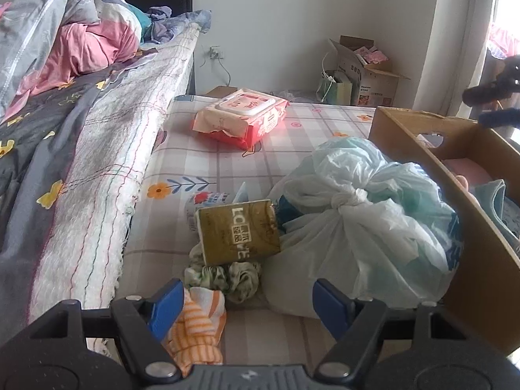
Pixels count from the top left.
### Give a pixel on the knotted bag, and its distance along the optical axis in cm.
(356, 222), 24.6 cm

### Could you estimate how far the orange striped cloth located at (200, 327) is from the camera, in cm?
22.0 cm

### Where in the image do you see a checked mattress, and how far from the camera (in cm)?
(205, 167), 45.6 cm

